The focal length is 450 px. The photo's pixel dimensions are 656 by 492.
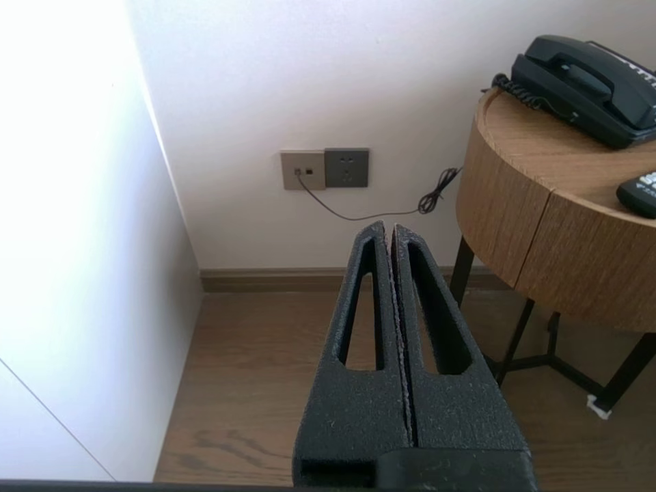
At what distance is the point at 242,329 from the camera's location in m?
1.082

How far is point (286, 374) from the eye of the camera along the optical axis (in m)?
0.989

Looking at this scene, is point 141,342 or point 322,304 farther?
point 322,304

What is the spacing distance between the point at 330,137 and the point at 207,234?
0.395 meters

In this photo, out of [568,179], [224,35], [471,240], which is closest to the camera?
[568,179]

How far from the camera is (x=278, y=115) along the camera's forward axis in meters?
0.853

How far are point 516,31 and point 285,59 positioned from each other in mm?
392

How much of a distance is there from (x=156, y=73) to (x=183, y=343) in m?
0.570

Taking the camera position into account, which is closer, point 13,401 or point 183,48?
point 13,401

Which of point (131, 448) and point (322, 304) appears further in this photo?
point (322, 304)

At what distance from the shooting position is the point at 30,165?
52.9cm

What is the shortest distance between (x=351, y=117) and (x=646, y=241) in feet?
1.831

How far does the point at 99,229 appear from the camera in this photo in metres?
0.676

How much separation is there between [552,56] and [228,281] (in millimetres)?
874

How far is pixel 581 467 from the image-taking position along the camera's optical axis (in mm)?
806

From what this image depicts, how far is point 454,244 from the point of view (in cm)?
107.3

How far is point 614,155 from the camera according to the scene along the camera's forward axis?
1.705 ft

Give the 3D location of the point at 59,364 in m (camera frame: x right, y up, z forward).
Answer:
(-0.344, -0.152, 0.583)

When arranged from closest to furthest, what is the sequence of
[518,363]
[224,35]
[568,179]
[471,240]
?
[568,179] → [471,240] → [224,35] → [518,363]

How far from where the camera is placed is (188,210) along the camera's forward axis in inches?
40.24

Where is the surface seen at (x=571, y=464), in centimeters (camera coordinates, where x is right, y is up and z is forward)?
(46.6, -41.8, 81.1)

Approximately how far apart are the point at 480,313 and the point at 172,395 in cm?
74.1

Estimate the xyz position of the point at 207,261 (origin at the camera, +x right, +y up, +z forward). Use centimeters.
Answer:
(-30.2, -3.9, 113.5)
